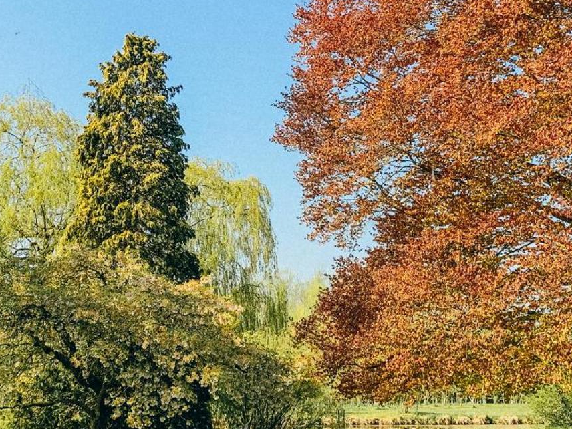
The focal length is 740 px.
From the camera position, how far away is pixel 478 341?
13396 millimetres

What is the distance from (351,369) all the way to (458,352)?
128 inches

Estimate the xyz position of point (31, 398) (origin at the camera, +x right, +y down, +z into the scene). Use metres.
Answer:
(-6.21, 4.38, 18.53)

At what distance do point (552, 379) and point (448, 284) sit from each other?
219 cm

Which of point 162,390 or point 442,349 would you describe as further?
point 162,390

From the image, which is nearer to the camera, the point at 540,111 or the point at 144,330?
the point at 540,111

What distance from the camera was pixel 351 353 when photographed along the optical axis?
15.5 meters

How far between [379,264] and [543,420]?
2658 centimetres

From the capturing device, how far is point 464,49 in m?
13.9

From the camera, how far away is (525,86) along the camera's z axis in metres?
13.4

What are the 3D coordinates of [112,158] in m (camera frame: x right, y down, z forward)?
(-5.31, -1.73, 22.46)

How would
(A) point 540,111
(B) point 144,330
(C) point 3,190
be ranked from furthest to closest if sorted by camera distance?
(C) point 3,190, (B) point 144,330, (A) point 540,111

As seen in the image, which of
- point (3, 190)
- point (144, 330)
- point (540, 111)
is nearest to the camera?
point (540, 111)

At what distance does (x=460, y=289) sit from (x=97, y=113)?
14.2 metres

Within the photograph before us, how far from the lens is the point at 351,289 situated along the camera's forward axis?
55.8 ft

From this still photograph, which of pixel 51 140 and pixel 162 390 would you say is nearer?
pixel 162 390

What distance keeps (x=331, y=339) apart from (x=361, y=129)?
4.64m

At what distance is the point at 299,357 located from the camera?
22187mm

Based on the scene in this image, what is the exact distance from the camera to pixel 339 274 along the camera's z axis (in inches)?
687

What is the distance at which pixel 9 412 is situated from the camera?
19.4 m

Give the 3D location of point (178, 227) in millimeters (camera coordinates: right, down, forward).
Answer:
(-3321, 341, 23040)

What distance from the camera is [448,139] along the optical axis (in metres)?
13.9

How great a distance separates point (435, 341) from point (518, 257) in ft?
6.88
